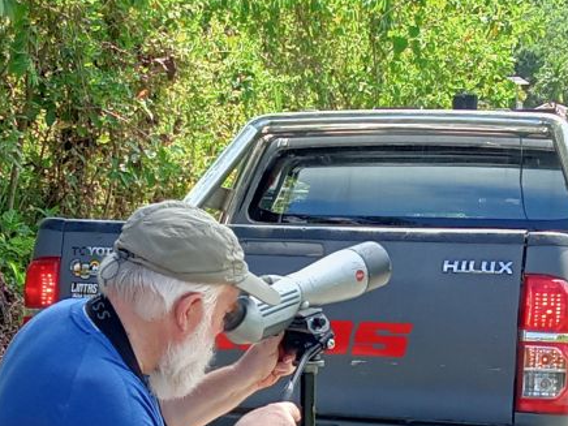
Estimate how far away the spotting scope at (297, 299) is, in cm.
269.7
